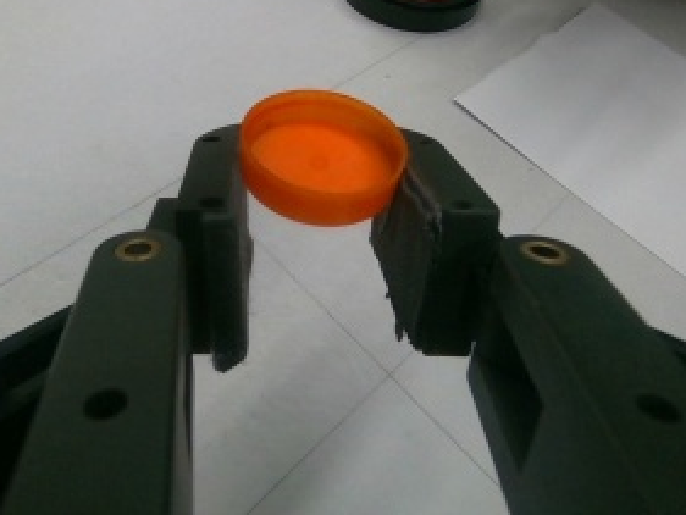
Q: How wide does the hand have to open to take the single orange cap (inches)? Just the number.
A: 1.2
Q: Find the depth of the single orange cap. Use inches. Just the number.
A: 4.0
